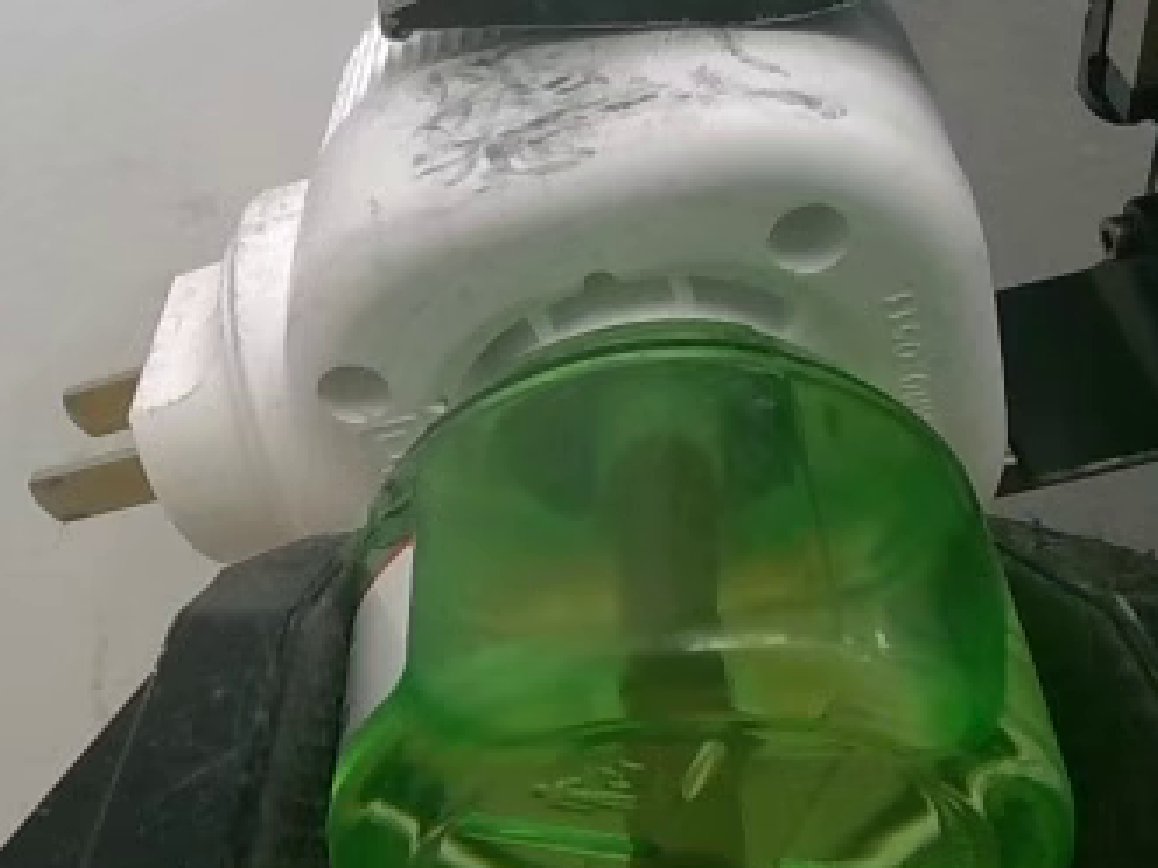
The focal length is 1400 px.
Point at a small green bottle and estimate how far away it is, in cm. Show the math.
Pixel: (701, 764)
Edges: (351, 689), (1037, 689)
Span in the image = 1037 - 351 = 686 px
Actual span ≈ 3.5 cm
Distance from the camera = focal length * actual span / span in the image = 1400 * 3.5 / 686 = 7.1 cm
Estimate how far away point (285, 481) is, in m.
0.102
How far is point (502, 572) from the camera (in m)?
0.072
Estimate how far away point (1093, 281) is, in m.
0.134
